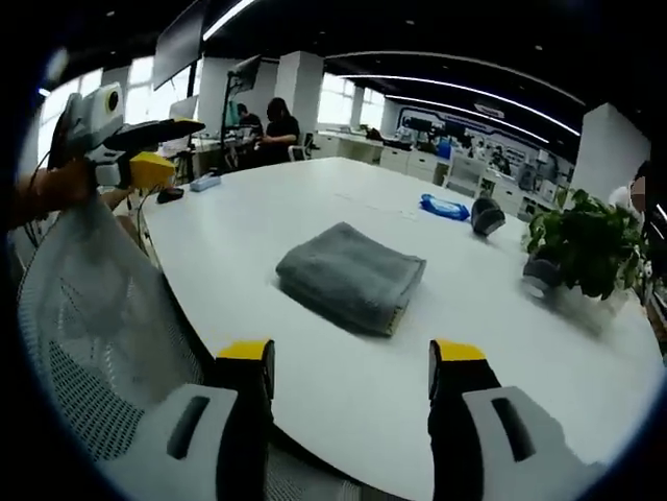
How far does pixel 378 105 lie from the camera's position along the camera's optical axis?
5.930 meters

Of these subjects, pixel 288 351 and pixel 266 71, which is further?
pixel 266 71

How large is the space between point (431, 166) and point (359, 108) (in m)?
4.276

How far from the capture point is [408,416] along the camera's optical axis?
0.168 meters

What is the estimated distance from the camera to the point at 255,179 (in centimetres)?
77.2

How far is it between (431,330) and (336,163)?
1088mm

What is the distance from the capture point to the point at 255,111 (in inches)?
154.12

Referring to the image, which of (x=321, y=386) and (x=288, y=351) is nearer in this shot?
(x=321, y=386)

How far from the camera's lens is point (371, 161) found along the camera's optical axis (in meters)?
3.496

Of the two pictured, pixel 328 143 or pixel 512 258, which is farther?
pixel 328 143

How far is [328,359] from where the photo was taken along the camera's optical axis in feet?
0.734

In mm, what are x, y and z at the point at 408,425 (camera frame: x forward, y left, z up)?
(159, -63, -182)

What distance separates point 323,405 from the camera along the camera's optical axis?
0.576 feet

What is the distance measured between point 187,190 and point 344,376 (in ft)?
2.502

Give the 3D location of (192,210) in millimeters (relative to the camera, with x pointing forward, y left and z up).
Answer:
(490, 415, 91)

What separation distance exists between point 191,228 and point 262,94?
4.966 metres

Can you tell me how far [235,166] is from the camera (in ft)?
7.080

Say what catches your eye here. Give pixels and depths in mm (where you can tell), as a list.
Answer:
- white table (302, 188): 716 mm
- grey towel (351, 277): 292 mm
- grey roll (486, 216): 544 mm
- blue pack (445, 207): 694 mm
- potted plant (584, 245)
